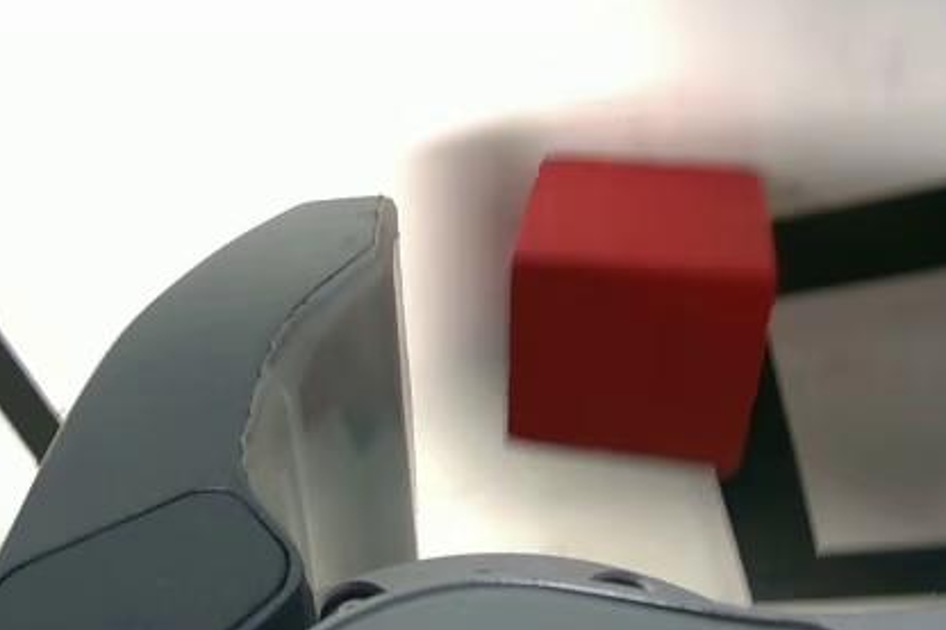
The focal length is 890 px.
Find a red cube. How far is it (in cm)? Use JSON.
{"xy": [644, 276], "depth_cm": 13.4}
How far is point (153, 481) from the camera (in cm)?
7.7
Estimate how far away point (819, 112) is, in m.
0.155
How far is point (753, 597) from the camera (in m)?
0.220
